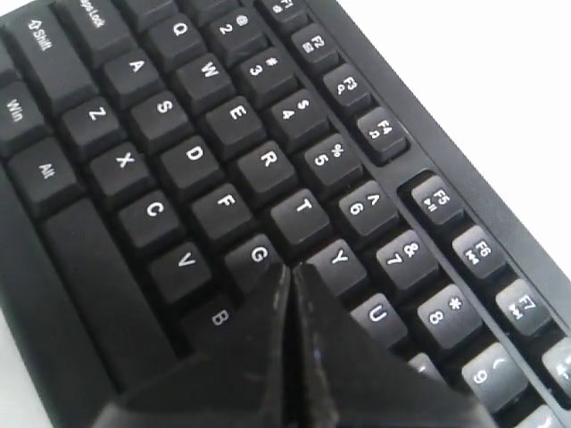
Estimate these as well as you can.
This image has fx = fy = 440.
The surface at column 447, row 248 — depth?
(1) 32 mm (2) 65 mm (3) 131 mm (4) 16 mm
(3) 131 mm
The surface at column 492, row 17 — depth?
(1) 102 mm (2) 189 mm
(2) 189 mm
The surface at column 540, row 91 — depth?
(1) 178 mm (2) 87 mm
(1) 178 mm
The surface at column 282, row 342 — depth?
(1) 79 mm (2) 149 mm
(1) 79 mm
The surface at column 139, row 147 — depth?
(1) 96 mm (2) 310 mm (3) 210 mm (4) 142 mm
(4) 142 mm
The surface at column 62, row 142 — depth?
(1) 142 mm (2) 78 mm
(1) 142 mm
